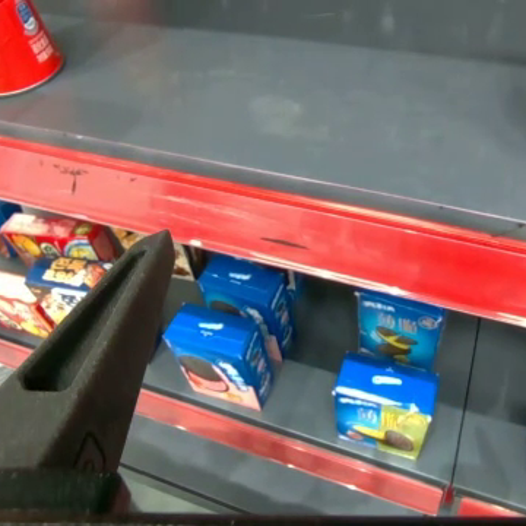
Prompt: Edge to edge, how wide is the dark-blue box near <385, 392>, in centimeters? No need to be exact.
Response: 10 centimeters

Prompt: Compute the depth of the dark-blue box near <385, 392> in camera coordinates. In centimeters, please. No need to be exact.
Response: 49 centimeters

